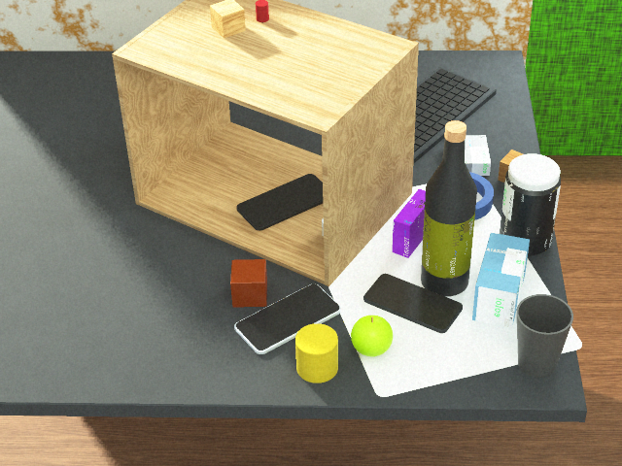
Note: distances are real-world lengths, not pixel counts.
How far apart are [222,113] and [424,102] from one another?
37.9cm

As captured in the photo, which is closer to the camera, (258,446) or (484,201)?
(484,201)

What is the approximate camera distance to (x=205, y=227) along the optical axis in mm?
1966

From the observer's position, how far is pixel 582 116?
11.474 ft

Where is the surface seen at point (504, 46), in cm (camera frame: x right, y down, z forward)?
(38.7, -37.3, 235.3)

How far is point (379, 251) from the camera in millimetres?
1924

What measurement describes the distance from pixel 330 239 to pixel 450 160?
0.233 m

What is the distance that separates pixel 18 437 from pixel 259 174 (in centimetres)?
114.5

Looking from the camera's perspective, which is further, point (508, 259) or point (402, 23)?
point (402, 23)

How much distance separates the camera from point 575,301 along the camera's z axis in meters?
3.132

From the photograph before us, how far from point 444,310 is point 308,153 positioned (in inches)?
17.66

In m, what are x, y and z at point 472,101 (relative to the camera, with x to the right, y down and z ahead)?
(0.302, -0.246, 2.204)

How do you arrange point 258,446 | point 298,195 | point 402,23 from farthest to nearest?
point 258,446 → point 402,23 → point 298,195

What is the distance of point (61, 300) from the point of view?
1.857m

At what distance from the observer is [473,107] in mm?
2195

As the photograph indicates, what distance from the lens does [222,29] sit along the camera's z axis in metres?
1.846

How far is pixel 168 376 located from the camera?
173.4cm

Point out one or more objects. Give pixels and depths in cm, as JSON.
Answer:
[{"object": "phone", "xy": [287, 318], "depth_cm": 180.4}, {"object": "block", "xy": [227, 17], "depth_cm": 183.5}]
